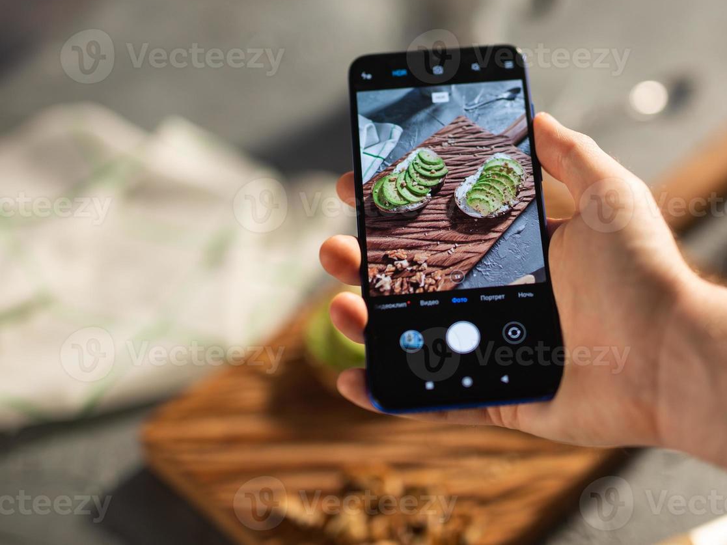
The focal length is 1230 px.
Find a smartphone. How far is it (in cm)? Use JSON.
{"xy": [453, 229], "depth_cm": 50.7}
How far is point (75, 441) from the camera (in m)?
0.651
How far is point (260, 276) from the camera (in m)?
0.723
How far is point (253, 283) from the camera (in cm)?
71.8
